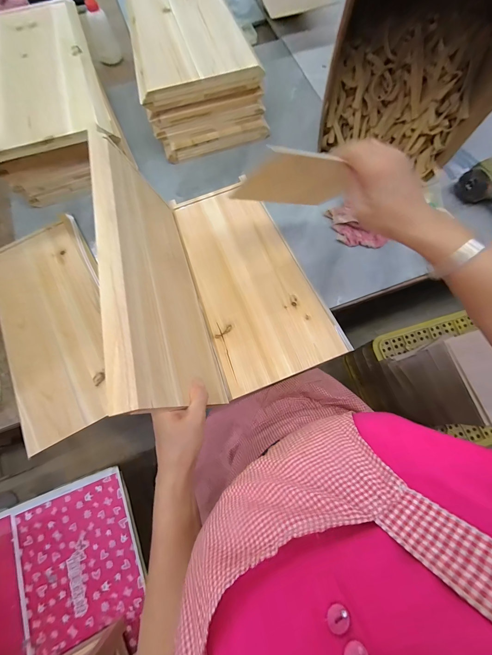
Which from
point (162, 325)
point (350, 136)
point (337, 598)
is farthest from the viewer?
point (350, 136)

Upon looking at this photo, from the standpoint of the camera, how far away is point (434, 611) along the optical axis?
13.2 centimetres

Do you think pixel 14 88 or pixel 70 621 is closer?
pixel 14 88

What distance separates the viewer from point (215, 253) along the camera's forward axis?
0.538 m

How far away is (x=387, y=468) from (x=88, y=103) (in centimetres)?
73.2

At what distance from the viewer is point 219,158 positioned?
65.0 centimetres

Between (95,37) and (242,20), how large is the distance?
1.354 feet

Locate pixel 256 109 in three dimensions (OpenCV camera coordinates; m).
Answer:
(0.023, -0.491, 0.590)

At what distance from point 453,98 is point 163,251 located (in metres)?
0.591

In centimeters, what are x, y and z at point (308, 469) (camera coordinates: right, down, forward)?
(5.7, 13.0, 24.0)

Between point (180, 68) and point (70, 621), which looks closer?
point (180, 68)

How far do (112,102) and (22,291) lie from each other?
546 millimetres

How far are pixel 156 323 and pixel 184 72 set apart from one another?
0.517 meters

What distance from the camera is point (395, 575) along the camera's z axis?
5.95 inches

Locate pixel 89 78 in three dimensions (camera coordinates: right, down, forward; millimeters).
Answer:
(-308, -488, 514)

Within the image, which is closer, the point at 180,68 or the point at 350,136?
the point at 180,68

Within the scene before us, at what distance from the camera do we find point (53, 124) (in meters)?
0.488

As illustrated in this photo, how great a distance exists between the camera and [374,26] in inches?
18.23

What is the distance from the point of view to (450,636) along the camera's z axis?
0.403 feet

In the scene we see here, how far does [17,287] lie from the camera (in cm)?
52.7

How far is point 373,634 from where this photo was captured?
0.133m

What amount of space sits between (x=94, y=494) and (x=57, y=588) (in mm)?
201

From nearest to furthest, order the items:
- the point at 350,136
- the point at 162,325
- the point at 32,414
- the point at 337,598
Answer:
1. the point at 337,598
2. the point at 162,325
3. the point at 32,414
4. the point at 350,136
